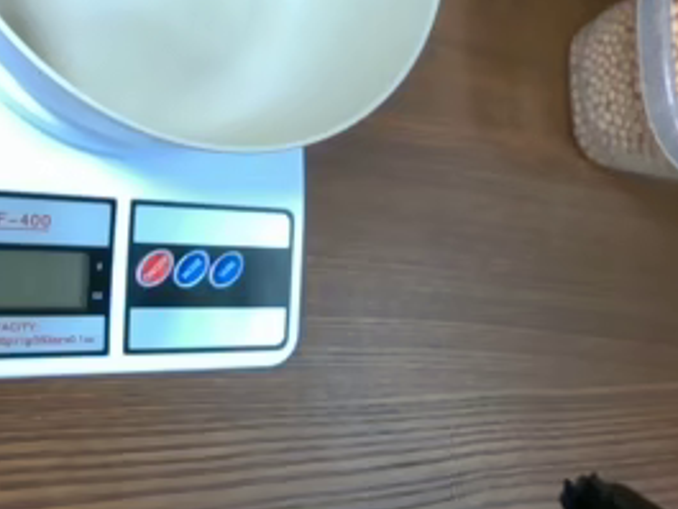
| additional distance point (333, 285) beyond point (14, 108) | 0.096 m |
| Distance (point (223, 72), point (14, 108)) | 0.074 m |
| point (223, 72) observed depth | 0.294 m |
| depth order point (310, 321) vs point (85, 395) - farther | point (310, 321) |
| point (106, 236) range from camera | 0.287 m |
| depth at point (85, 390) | 0.298 m |
